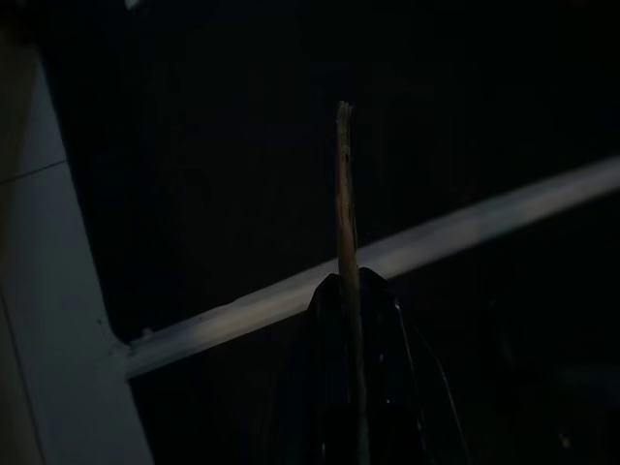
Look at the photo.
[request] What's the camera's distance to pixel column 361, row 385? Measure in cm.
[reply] Somewhere near 7cm.
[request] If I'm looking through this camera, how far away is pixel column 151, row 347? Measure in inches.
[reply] Pixel column 151, row 347 sits about 27in away.
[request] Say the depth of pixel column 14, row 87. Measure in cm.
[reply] About 74cm.
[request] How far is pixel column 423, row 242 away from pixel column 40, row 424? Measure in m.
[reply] Just about 0.73m.
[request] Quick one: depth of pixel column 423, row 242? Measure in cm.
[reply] 69cm.
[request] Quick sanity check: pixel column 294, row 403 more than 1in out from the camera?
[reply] yes
